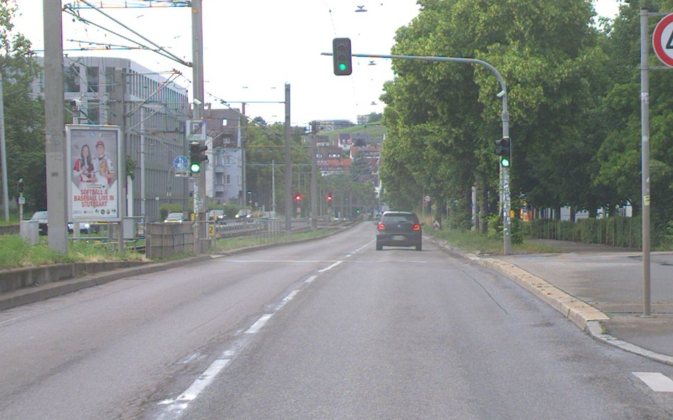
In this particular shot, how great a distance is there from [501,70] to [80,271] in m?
29.8

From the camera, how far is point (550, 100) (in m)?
56.5

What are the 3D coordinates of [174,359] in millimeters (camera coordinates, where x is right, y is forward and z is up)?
(-1380, 16554, -1266)

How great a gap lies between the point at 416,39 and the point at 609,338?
1740 inches

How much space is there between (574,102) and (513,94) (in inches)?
91.2

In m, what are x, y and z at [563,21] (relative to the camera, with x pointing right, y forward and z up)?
(7.06, 59.90, 5.84)

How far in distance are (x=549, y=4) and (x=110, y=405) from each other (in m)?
47.4

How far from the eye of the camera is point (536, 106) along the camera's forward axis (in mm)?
56786

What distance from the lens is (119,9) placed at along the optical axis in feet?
181

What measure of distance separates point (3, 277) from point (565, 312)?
276 inches

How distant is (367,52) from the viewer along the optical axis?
5340 cm

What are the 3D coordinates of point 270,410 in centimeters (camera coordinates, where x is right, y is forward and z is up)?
(-45, 1305, -135)

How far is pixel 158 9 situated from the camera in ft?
180

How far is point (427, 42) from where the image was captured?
6271cm

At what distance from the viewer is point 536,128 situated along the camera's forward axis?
200 ft

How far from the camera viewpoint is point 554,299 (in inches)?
1005

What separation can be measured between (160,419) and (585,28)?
5018 cm

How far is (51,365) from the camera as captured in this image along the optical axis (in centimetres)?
1598
